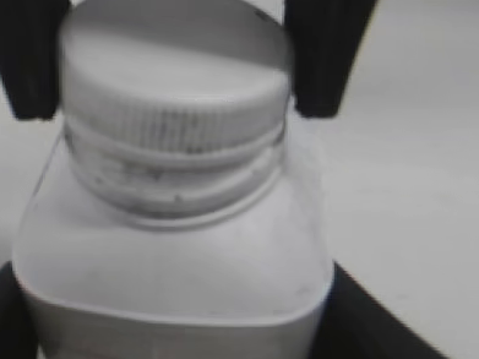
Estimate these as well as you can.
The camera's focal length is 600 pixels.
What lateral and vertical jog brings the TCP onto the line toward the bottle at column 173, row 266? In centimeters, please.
right by 0.0 cm / up by 2.5 cm

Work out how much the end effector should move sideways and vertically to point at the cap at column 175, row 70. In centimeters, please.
right by 0.0 cm / up by 5.5 cm

